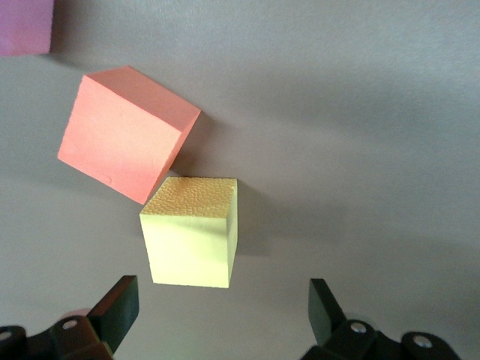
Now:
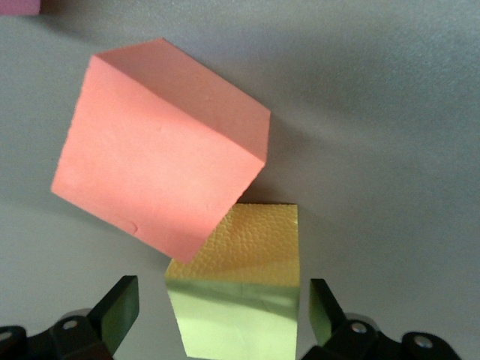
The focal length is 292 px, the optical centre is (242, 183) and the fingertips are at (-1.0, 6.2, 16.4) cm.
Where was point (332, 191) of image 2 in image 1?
[255, 166]
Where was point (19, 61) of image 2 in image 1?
[34, 83]
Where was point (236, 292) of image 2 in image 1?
[186, 222]
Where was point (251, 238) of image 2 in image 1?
[201, 195]
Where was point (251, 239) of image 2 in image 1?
[200, 196]
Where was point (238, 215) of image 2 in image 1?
[194, 183]
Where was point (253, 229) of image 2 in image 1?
[203, 191]
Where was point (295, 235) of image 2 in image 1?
[230, 194]
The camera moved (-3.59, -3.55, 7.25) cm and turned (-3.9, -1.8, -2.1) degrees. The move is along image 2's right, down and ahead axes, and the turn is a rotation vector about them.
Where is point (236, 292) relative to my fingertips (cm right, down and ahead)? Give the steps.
Match in image 1: (186, 222)
Lens distortion: small
Without the rotation = (186, 222) rotated by (3.9, 1.8, 2.1) degrees = (195, 200)
Shift in y = 200 - 292 = -92 px
Pixels from centre = 200 - 183 = 17 px
Depth = (focal length * move down - pixels from centre * move ahead) / shift = (292 * (-3.55) - 17 * 7.25) / (-92) = (-1036.6 - 123.25) / (-92) = -1159.85 / (-92) = 12.6 cm
Right of the camera = (x - centre x) * depth / focal length = (236 - 242) * 12.6 / 292 = -0.3 cm
Down from the camera = (y - centre y) * depth / focal length = (292 - 183) * 12.6 / 292 = 4.7 cm
From the fingertips = (right, down, depth) - fingertips = (-0.3, 4.7, 12.6) - (-1.0, 6.2, 16.4) = (0.7, -1.5, -3.8) cm
If I closed now, would that point be between the fingertips? maybe
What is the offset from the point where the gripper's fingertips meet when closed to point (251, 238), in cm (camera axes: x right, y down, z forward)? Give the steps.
Match in image 1: (201, 195)
Lens distortion: small
Without the rotation = (201, 195) rotated by (3.9, 1.8, 2.1) degrees = (210, 174)
Shift in y = 174 - 238 = -64 px
Pixels from centre = 174 - 183 = -9 px
Depth = (focal length * move down - pixels from centre * move ahead) / shift = (292 * (-3.55) - (-9) * 7.25) / (-64) = (-1036.6 - (-65.25)) / (-64) = -971.35 / (-64) = 15.2 cm
Right of the camera = (x - centre x) * depth / focal length = (251 - 242) * 15.2 / 292 = 0.5 cm
Down from the camera = (y - centre y) * depth / focal length = (238 - 183) * 15.2 / 292 = 2.9 cm
From the fingertips = (right, down, depth) - fingertips = (0.5, 2.9, 15.2) - (-1.0, 6.2, 16.4) = (1.5, -3.3, -1.2) cm
If I closed now, would that point be between the fingertips? no
